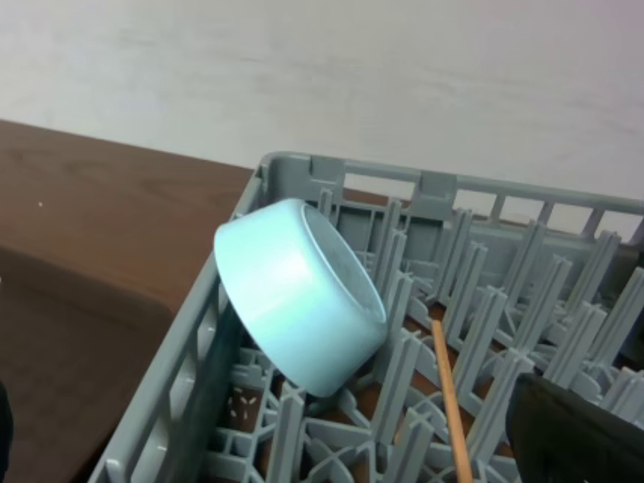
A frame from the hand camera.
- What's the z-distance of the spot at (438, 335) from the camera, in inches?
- 14.4 inches
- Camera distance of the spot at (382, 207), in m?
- 0.448 metres
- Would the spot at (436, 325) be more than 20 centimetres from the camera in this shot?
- yes
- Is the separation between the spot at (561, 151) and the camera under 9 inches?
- no
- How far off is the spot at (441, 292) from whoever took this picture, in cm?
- 42.2 centimetres
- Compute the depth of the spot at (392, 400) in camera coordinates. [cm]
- 26.7 centimetres
